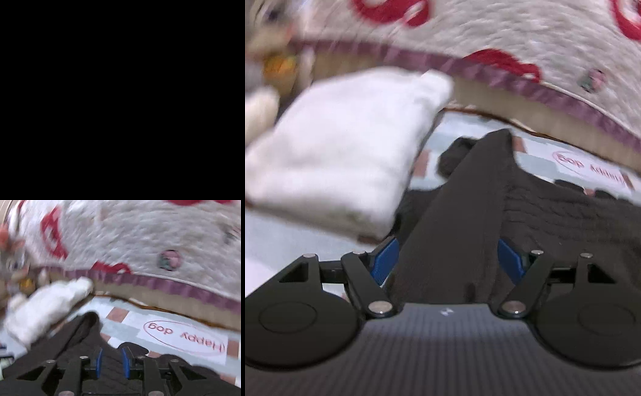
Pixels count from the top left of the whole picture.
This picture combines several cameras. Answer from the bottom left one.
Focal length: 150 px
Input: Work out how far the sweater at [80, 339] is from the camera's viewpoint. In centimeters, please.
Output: The camera is separated from the sweater at [80, 339] by 46 cm.
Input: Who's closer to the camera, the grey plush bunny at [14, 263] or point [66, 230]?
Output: Comparing how far the grey plush bunny at [14, 263] and point [66, 230] are from the camera, the nearer is point [66, 230].
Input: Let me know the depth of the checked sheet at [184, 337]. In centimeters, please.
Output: The checked sheet at [184, 337] appears at a camera distance of 46 cm.
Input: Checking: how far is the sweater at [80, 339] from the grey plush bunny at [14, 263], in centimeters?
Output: Measured point to point, the sweater at [80, 339] and the grey plush bunny at [14, 263] are 52 cm apart.
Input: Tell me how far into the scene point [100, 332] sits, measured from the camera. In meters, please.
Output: Along the camera's viewing axis, point [100, 332] is 0.53 m out.
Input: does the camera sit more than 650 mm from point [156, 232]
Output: no
